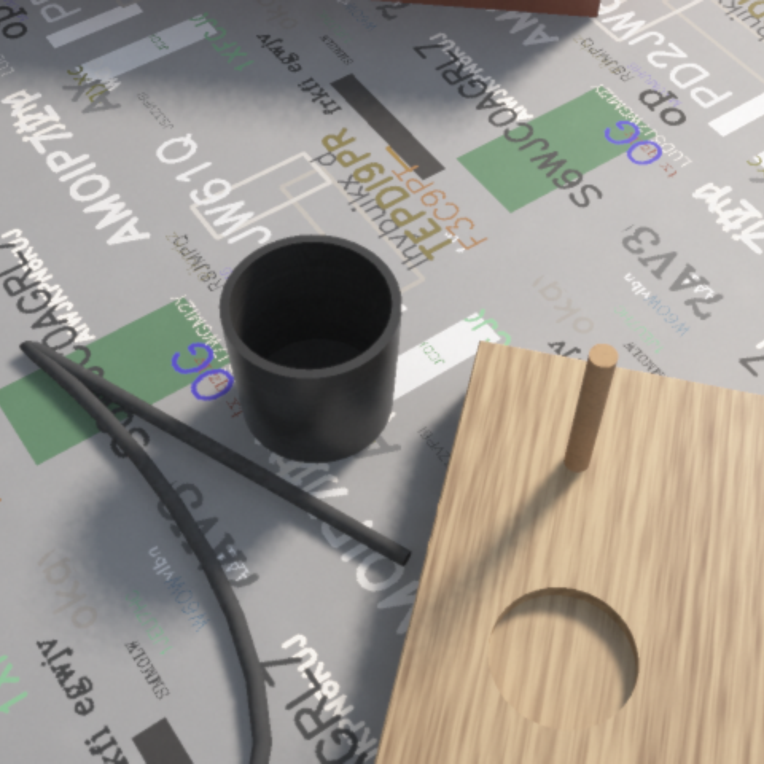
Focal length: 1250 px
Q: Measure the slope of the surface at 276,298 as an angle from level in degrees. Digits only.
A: 88
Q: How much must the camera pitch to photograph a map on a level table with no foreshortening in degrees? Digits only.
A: 35
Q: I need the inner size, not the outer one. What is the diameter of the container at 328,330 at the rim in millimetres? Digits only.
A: 38
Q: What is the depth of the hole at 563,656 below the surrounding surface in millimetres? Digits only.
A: 4
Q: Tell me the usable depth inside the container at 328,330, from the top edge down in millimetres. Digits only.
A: 38
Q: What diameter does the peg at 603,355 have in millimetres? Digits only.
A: 6
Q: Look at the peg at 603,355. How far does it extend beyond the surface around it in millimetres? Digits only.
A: 43
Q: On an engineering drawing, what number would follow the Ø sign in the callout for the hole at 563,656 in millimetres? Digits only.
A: 32
